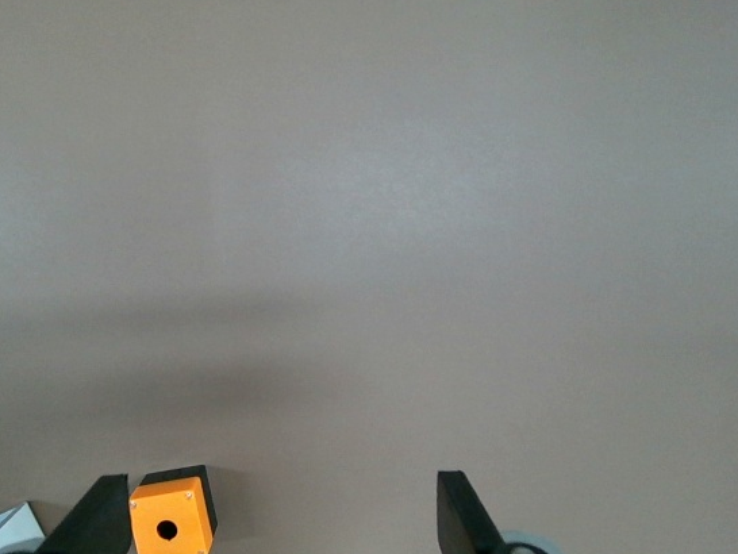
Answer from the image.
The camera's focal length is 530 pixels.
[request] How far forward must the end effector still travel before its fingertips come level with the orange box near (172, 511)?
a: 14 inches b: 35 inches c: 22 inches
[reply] a
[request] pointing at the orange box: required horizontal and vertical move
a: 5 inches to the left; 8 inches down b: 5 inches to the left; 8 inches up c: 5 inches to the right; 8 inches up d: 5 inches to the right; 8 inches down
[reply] a
